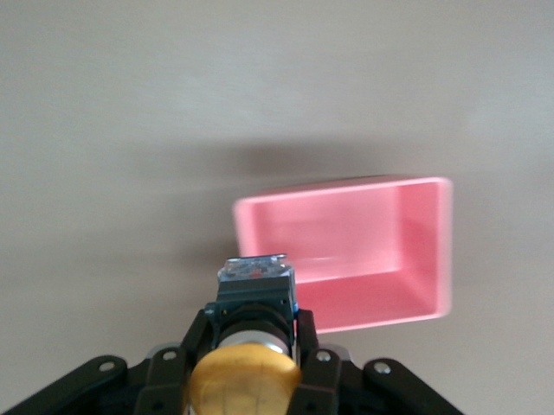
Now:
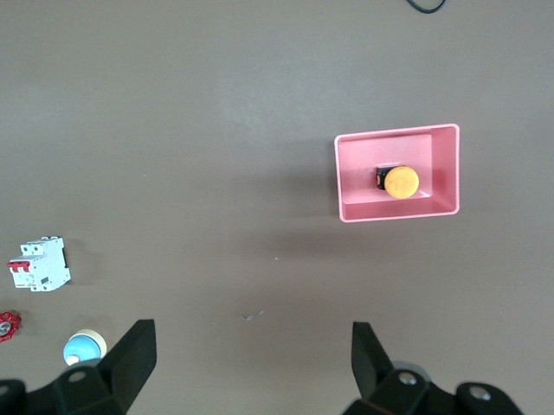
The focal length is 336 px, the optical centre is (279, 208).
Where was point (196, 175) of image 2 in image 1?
[22, 249]
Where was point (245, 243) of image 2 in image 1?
[117, 349]
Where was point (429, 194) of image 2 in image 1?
[394, 267]
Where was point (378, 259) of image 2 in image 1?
hidden
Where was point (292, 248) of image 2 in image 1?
hidden
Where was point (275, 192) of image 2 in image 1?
[159, 271]
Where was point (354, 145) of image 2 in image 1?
[279, 198]
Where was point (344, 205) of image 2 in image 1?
hidden
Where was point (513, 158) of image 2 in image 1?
[507, 212]
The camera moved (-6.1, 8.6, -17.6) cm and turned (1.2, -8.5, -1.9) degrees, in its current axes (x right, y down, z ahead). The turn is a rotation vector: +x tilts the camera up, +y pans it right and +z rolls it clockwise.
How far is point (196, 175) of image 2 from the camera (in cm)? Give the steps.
Same point in image 1: (22, 249)
Lens distortion: small
Without the rotation = (22, 249) rotated by (-1.2, 8.5, 1.9) degrees = (92, 245)
Parallax in x = 92 − 196 = -104 px
Pixels from centre = 92 − 279 = -187 px
Depth = (focal length × move right − pixels from centre × move ahead) / parallax = (336 × (-6.1) − (-187) × (-17.6)) / (-104) = (-2049.6 − 3291.2) / (-104) = -5340.8 / (-104) = 51.4 cm
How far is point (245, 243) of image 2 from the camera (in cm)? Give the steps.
Same point in image 1: (117, 349)
Lens distortion: small
Without the rotation = (117, 349) rotated by (-1.2, 8.5, 1.9) degrees = (169, 344)
Parallax in y = 344 − 243 = 101 px
Pixels from centre = 344 − 208 = 136 px
Depth = (focal length × move down − pixels from centre × move ahead) / parallax = (336 × 8.6 − 136 × (-17.6)) / 101 = (2889.6 − (-2393.6)) / 101 = 5283.2 / 101 = 52.3 cm
